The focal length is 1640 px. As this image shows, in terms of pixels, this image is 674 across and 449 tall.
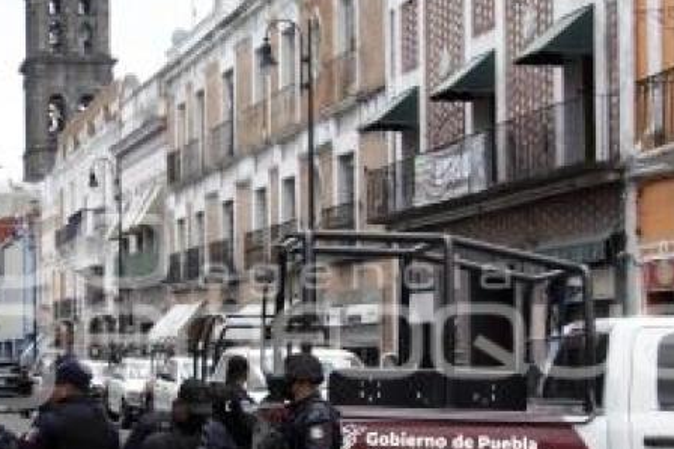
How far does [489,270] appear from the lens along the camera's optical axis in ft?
38.5

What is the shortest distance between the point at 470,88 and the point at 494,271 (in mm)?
18425

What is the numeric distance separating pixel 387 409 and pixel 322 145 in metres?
31.2

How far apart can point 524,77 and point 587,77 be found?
2.17 meters

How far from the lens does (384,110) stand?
35103 mm

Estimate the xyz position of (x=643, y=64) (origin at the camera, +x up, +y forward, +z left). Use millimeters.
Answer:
(2366, 24773, -4525)

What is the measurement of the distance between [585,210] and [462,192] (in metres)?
3.98

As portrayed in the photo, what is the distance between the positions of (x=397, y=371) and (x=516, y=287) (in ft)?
10.3

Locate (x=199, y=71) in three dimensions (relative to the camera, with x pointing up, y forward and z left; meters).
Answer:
(4.90, 52.71, 4.41)

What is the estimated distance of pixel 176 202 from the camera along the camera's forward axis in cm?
5576

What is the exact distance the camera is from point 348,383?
31.3ft

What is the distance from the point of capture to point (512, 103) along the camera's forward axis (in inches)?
1157

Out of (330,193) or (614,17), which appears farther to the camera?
(330,193)

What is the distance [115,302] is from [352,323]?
32.4 metres

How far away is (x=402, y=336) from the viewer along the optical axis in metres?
12.7

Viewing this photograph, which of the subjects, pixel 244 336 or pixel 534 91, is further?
pixel 534 91

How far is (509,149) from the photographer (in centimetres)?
2885

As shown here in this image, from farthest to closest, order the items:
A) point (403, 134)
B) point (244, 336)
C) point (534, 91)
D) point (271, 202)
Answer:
point (271, 202), point (403, 134), point (534, 91), point (244, 336)

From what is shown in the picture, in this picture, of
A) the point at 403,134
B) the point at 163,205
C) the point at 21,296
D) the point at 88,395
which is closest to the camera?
the point at 88,395

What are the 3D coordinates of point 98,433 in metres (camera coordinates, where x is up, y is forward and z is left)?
(-1.09, 8.51, 1.25)

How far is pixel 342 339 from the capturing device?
3503 cm

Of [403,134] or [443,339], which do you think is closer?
[443,339]

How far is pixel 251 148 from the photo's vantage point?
46666mm
